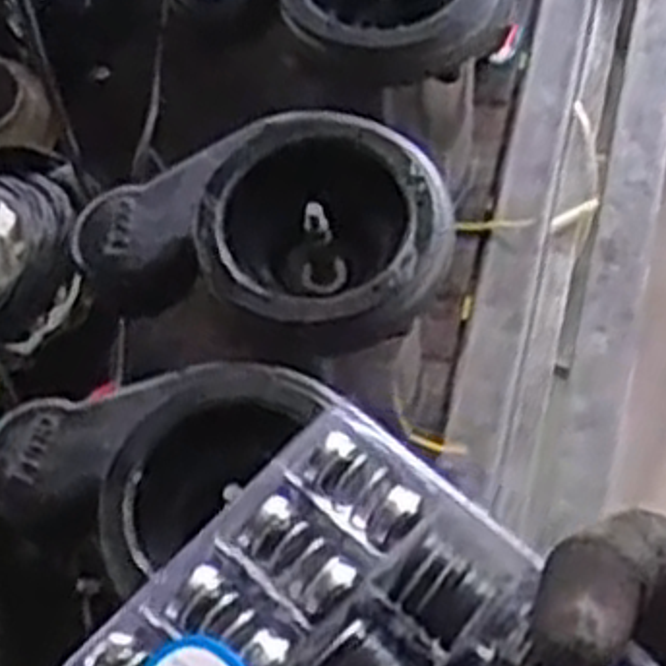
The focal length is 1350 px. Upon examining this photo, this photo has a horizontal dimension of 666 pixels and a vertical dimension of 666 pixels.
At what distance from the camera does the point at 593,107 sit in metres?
1.59

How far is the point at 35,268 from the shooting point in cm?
76.1

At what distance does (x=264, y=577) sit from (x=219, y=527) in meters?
0.02

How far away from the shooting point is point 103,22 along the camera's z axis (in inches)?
33.89

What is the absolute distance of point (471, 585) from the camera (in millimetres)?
415

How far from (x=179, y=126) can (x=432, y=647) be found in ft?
1.96

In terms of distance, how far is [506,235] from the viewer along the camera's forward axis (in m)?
0.82

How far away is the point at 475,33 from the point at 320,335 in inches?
7.41

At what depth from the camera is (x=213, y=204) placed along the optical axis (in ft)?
2.04

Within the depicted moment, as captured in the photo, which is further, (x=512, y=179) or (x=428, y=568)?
(x=512, y=179)

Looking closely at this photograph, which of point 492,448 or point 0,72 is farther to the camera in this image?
point 0,72

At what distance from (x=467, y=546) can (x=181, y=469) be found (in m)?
0.20

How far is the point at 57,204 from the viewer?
79.3 centimetres

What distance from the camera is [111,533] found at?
554 millimetres

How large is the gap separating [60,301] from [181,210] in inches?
6.07

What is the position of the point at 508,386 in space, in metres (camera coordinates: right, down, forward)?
(0.100, 0.030, 0.770)

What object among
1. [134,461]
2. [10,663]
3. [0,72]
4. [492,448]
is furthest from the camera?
[0,72]

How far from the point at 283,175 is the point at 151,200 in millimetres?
64

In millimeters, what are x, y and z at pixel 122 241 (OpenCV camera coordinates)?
(-97, -43, 622)

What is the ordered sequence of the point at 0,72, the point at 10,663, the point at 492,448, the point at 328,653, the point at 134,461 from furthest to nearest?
the point at 0,72
the point at 492,448
the point at 10,663
the point at 134,461
the point at 328,653

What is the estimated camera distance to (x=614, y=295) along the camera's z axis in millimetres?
794

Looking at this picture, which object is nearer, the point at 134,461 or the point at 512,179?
the point at 134,461

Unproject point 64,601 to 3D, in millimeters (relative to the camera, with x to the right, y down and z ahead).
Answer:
(-131, 130, 666)
